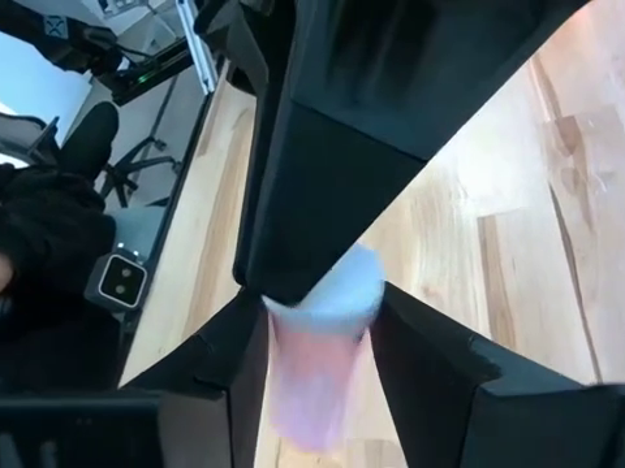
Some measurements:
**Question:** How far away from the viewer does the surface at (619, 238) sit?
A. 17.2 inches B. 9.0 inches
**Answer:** B.

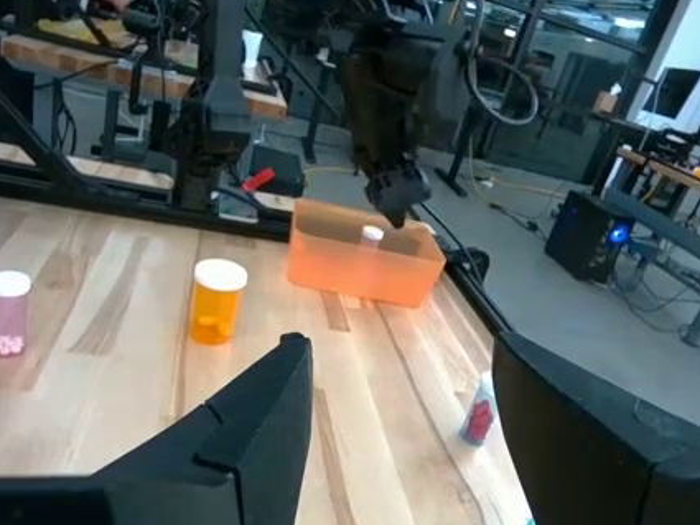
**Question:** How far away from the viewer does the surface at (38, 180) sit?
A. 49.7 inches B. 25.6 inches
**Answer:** B.

